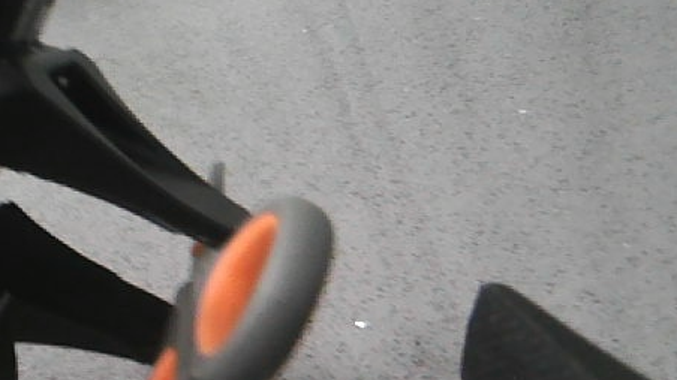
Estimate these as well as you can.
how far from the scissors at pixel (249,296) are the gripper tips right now ~0.8 in
